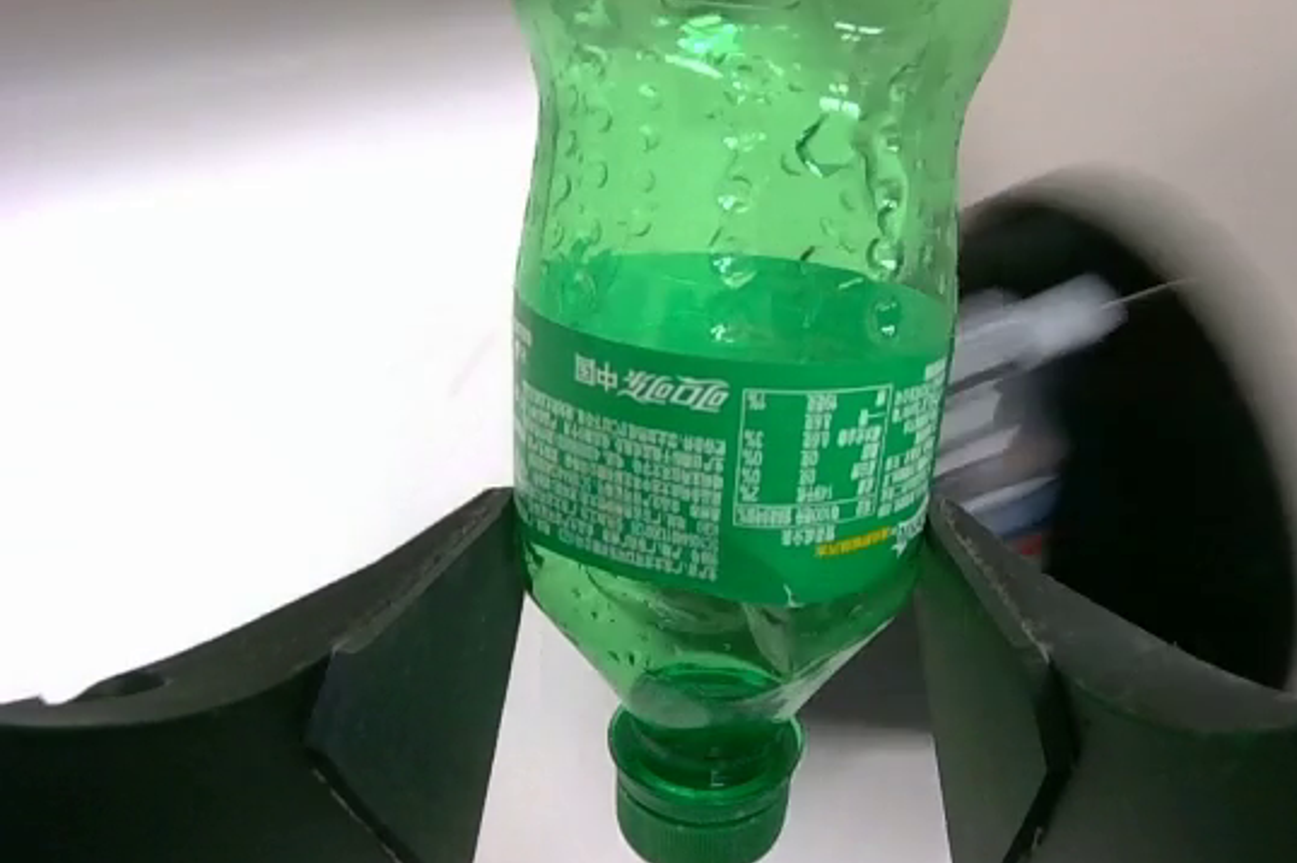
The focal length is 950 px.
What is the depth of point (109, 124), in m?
0.43
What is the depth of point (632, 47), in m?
0.10
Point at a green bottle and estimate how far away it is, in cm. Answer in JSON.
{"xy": [763, 8], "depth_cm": 10.0}
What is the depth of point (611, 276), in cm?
10.8
